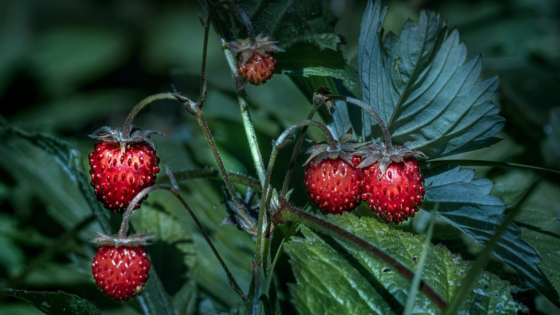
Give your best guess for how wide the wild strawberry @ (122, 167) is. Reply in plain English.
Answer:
Looks like 1.2 centimetres.
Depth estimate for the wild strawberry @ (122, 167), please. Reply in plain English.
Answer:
It's roughly 12.4 centimetres from the lens.
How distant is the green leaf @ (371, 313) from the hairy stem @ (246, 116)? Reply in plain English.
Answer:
Around 4.2 centimetres.
